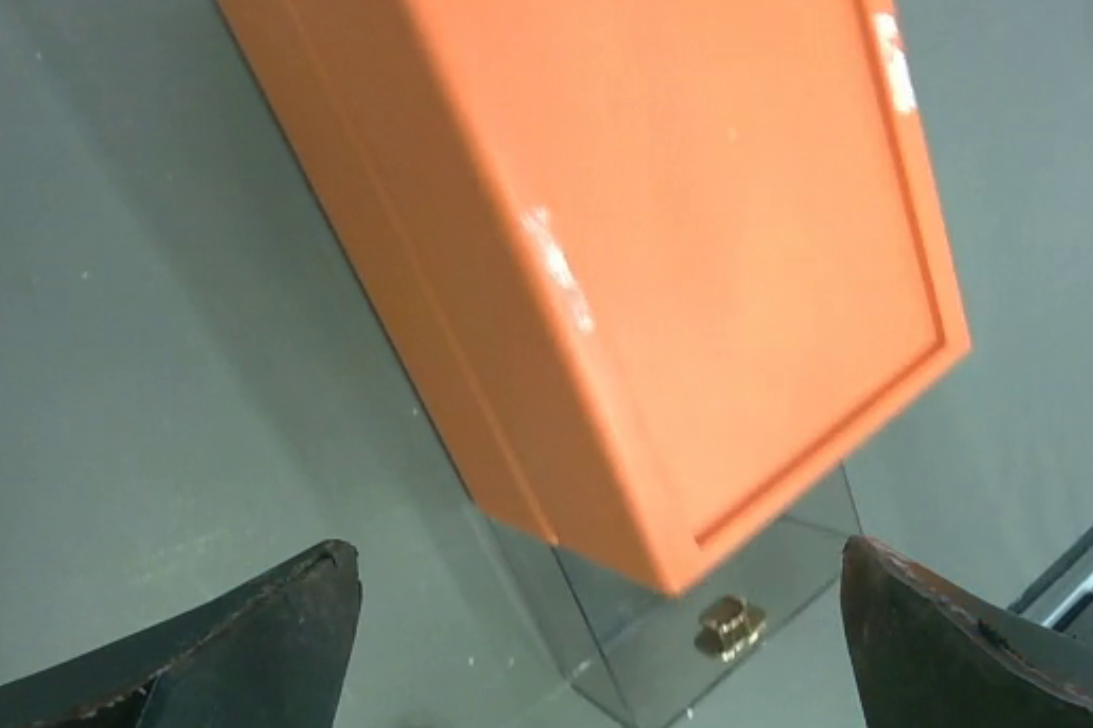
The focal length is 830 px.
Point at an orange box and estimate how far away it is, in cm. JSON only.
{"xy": [625, 179], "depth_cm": 23.2}
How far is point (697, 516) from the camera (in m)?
0.262
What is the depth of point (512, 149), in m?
0.212
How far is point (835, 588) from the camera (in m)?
0.521
